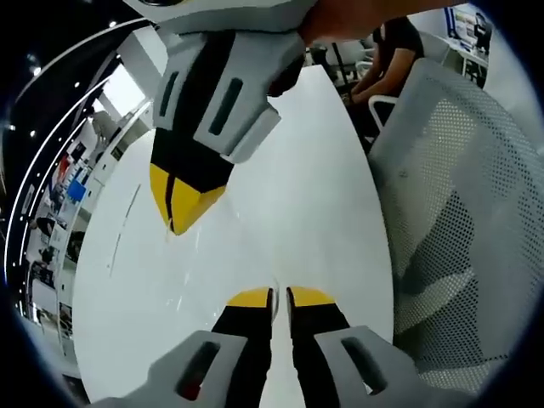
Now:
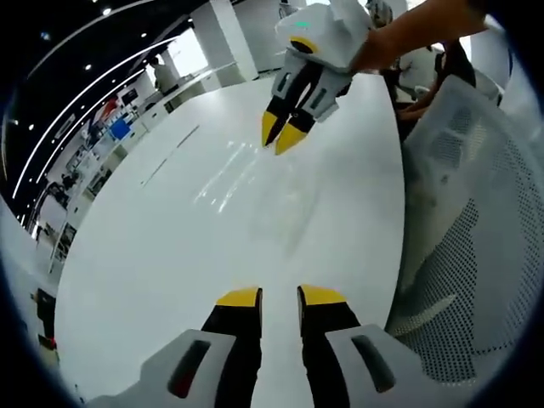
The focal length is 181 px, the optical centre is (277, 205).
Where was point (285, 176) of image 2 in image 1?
[240, 248]
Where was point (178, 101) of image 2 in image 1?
[124, 144]
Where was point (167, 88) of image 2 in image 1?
[110, 135]
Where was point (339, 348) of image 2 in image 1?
on the gripper
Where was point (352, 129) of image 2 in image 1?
[303, 152]
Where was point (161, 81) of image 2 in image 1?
[100, 131]
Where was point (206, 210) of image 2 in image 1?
[175, 302]
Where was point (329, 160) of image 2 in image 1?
[285, 210]
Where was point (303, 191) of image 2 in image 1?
[266, 266]
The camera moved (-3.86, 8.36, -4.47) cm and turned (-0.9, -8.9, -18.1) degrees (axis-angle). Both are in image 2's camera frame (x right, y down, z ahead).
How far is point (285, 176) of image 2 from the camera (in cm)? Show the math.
Match in image 1: (240, 248)
Lens distortion: small
Without the rotation = (240, 248) rotated by (0.9, 8.9, 18.1) degrees = (258, 235)
Shift in y = 235 - 176 = 59 px
Pixels from centre = 235 - 205 = 30 px
Depth = (focal length * move down - pixels from centre * move ahead) / shift = (181 * 8.36 - 30 * (-4.47)) / 59 = (1513.16 - (-134.1)) / 59 = 1647.26 / 59 = 27.9 cm
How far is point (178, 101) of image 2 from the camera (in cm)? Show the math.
Match in image 1: (124, 144)
Lens distortion: too large to triangulate
Estimated depth ~ 256.3 cm
